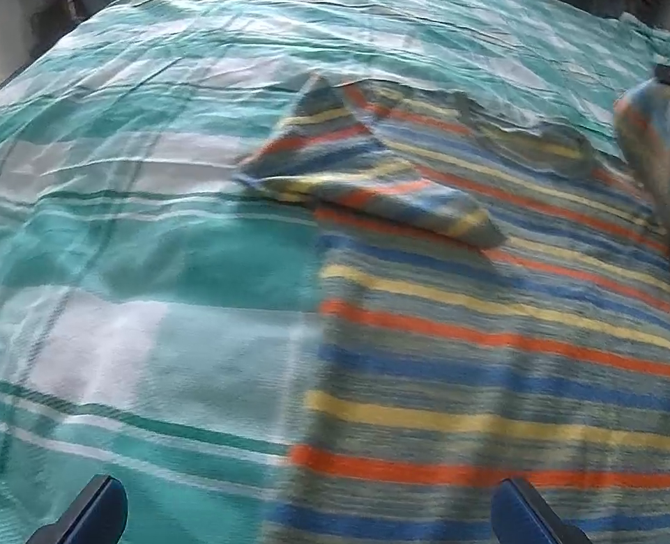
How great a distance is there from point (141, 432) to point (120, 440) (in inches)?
0.46

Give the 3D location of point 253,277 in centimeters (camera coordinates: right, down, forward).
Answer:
(-4.8, 0.3, 25.0)

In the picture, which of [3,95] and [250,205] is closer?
[250,205]

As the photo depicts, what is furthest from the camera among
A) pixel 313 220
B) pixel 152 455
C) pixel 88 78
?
pixel 88 78

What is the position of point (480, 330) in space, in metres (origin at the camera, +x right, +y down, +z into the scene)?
(0.084, 0.031, 0.237)

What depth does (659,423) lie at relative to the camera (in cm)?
20.7

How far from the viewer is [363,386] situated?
0.203 meters

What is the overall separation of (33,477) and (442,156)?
0.376 metres

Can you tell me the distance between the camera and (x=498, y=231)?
0.929 feet

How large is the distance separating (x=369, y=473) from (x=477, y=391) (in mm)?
74

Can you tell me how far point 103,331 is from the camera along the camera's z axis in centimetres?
21.9

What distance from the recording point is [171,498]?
160 millimetres

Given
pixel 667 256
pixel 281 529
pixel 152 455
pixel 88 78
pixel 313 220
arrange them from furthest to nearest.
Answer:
pixel 88 78 > pixel 667 256 > pixel 313 220 > pixel 152 455 > pixel 281 529

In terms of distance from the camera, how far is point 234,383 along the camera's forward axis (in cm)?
20.4

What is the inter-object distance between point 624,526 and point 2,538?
32.7cm

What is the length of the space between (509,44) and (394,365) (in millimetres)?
695

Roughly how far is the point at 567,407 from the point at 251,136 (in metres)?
0.309

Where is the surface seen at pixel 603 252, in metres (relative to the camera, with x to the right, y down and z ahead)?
(0.231, -0.027, 0.320)

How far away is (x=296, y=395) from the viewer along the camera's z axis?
20.1 centimetres

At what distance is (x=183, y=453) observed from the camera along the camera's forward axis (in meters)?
0.176

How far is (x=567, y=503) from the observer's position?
0.170 meters

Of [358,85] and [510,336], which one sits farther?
[358,85]

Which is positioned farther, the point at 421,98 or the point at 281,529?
the point at 421,98
